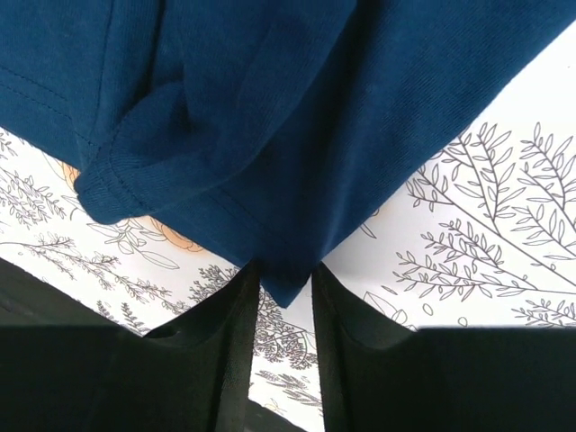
**How much further from the lens than the surface at (456,148) is the surface at (297,274)? Tell me briefly.**
Estimated 0.036 metres.

**what depth is the surface at (307,79) at
Tell me briefly.**
Maybe 0.080 metres.

**Depth of the surface at (191,236) from the viewer? Tell me briefly.**
0.152 metres from the camera.

